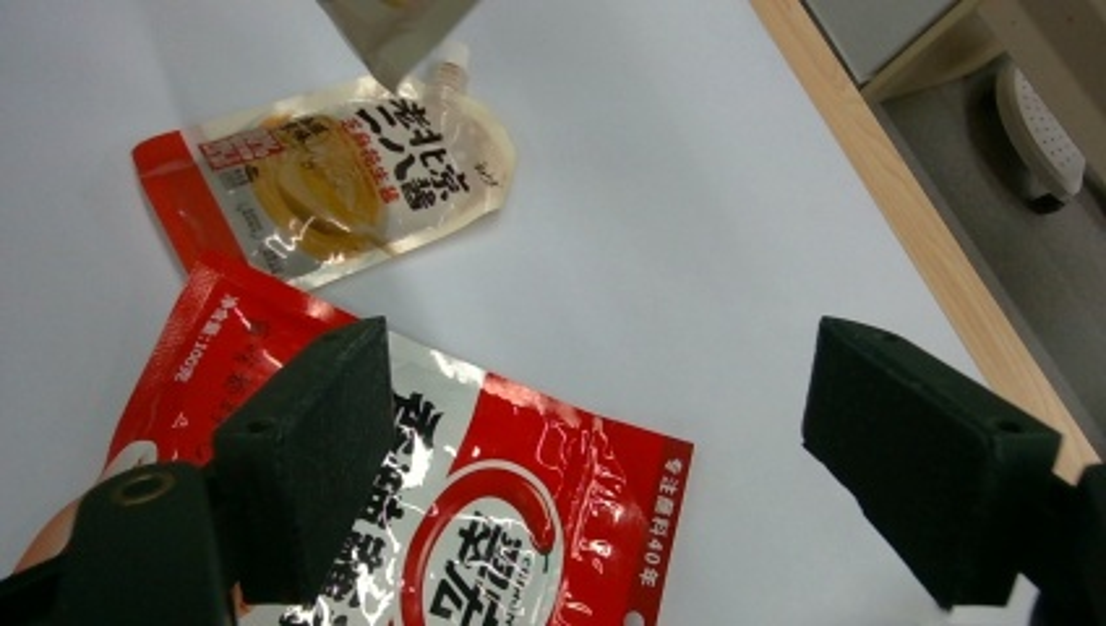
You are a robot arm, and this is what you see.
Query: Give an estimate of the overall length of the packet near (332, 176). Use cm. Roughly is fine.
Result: about 16 centimetres
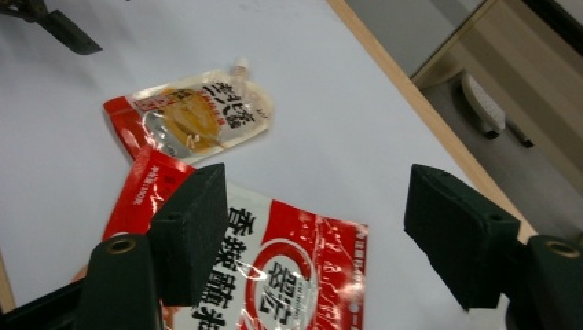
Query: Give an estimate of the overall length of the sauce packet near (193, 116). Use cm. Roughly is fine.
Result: about 16 centimetres
